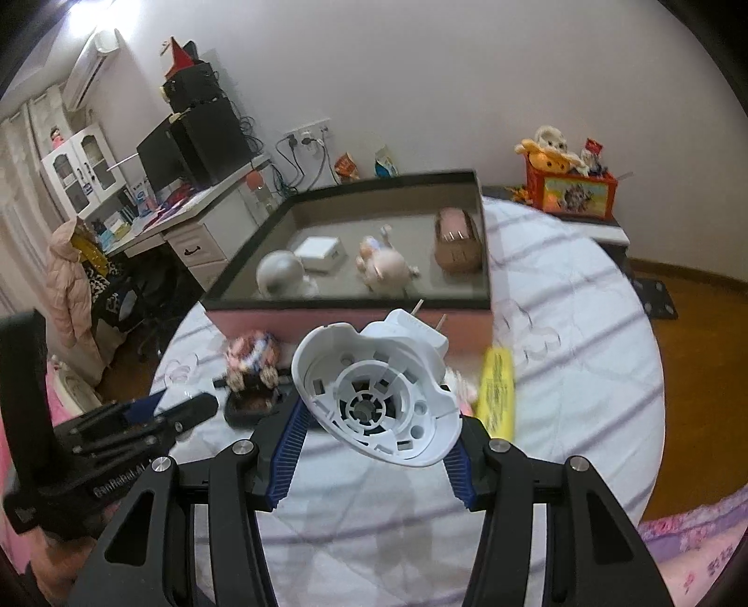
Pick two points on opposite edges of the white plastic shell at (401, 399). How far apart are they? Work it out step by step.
True size ≈ 5.9 cm
Opposite edges: (303, 339), (459, 435)
Size in pixels = sqrt((459 - 303)^2 + (435 - 339)^2) = 183 px
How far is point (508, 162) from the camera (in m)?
0.939
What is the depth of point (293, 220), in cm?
42.5
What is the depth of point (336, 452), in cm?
19.1
